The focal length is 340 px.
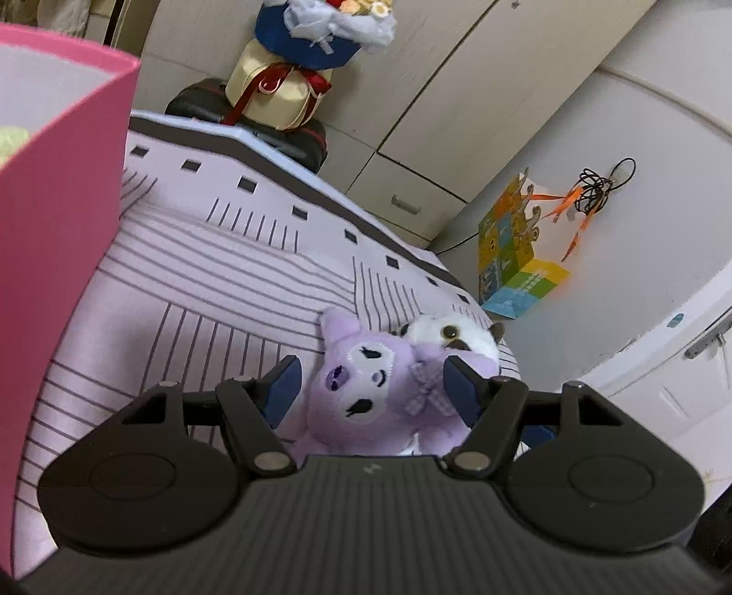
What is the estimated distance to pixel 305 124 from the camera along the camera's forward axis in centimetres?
68.2

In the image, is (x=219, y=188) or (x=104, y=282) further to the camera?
(x=219, y=188)

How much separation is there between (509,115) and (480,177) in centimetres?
21.7

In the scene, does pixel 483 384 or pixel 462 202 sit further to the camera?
pixel 462 202

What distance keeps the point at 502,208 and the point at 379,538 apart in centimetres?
77.5

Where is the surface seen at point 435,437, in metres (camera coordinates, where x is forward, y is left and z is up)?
(0.151, -0.032, -0.075)

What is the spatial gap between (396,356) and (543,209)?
566 millimetres

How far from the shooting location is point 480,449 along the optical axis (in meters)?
0.06

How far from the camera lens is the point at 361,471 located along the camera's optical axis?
0.180ft

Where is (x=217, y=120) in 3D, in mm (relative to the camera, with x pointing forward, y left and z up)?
(546, 285, 304)

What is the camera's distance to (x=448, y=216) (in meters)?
1.06

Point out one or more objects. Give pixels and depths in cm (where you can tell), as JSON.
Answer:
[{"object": "striped bedspread", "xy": [206, 275], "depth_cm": 19.7}, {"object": "white plush toy", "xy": [453, 337], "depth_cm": 20.4}, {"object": "purple plush toy", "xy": [362, 389], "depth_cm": 15.7}, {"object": "colourful paper bag", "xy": [517, 261], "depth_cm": 59.9}, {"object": "pink box", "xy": [60, 229]}]

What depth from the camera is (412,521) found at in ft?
0.14

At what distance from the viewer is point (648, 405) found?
1.907ft

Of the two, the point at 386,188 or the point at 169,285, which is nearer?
the point at 169,285

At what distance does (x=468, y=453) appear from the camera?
0.200 feet

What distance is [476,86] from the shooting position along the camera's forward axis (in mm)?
733

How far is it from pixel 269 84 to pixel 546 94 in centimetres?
71.1
